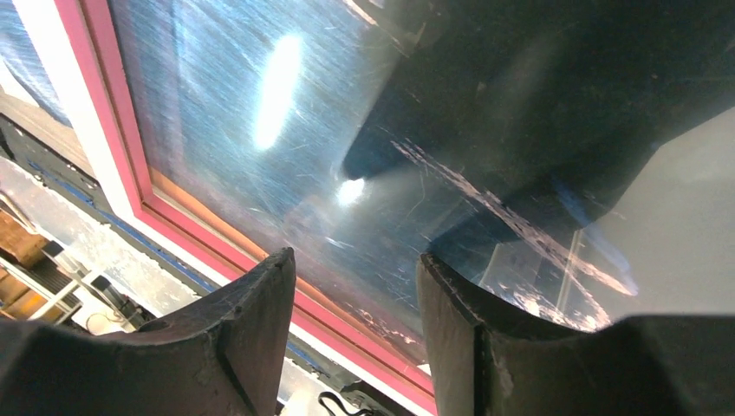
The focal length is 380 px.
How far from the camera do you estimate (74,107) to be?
0.482 feet

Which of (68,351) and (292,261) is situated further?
(292,261)

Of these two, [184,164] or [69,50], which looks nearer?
[69,50]

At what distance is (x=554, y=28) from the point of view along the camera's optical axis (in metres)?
0.074

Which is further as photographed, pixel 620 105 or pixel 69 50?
pixel 69 50

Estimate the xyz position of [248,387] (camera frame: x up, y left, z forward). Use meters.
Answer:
(-0.041, 0.027, 0.088)

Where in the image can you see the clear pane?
(261, 130)

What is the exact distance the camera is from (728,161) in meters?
0.076

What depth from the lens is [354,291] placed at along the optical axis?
20.8 centimetres

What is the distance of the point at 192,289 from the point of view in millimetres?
410

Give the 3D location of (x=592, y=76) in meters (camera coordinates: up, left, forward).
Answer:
(0.028, -0.047, 0.077)

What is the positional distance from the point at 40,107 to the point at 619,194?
0.335 metres

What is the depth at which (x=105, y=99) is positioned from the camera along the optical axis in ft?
0.478

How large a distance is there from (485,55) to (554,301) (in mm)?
92

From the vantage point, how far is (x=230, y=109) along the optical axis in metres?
0.144

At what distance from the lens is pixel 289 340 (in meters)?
0.370

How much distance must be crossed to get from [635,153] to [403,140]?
0.192ft

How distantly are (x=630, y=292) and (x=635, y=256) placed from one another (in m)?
0.017
